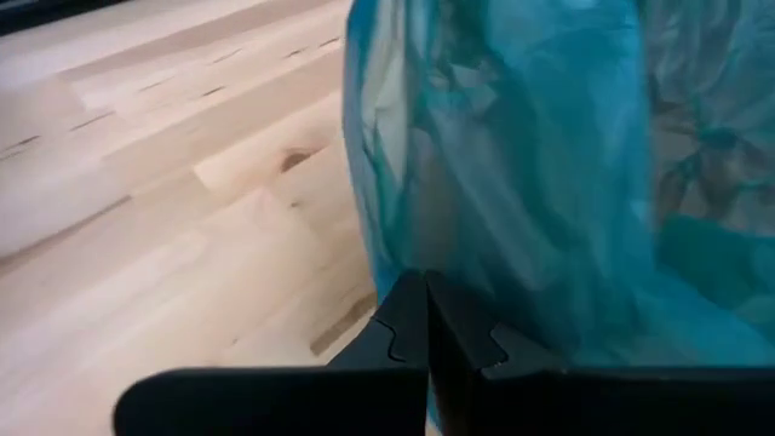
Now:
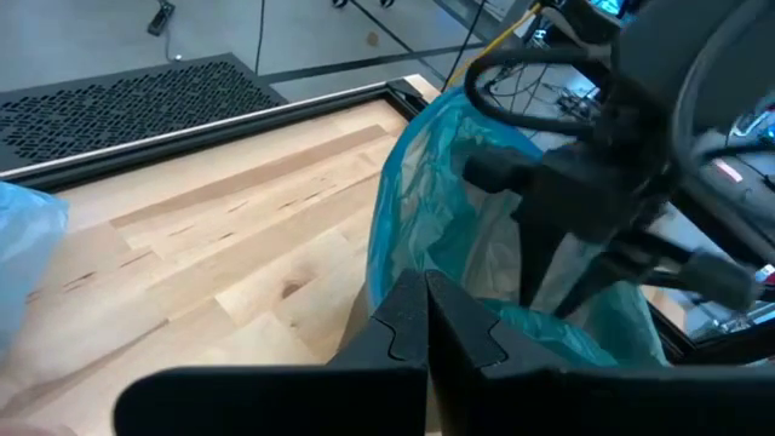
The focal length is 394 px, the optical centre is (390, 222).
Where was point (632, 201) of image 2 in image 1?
out of view
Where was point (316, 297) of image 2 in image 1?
[329, 170]
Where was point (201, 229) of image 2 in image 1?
[178, 84]
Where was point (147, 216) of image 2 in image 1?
[107, 67]
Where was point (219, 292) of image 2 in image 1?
[198, 162]
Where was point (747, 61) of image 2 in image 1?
out of view
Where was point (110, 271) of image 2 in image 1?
[59, 136]
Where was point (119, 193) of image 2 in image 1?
[71, 39]
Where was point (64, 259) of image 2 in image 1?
[0, 120]
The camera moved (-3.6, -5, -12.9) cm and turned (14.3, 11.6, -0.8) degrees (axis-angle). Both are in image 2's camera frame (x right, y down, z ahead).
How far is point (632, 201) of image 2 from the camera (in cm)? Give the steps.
In image 1: out of view, so can't triangulate
Estimated depth ≈ 18.9 cm
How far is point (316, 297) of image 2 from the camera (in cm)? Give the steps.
In image 1: (329, 170)
Lens distortion: small
Corrected for the turn = (329, 170) rotated by (-14.3, -11.6, 0.8) degrees = (243, 268)
Disparity in x = 243 − 316 = -73 px
Pixels from centre = 243 − 390 = -147 px
Depth = (focal length × move right − pixels from centre × move ahead) / disparity = (394 × (-3.6) − (-147) × (-12.9)) / (-73) = (-1418.4 − 1896.3) / (-73) = -3314.7 / (-73) = 45.4 cm
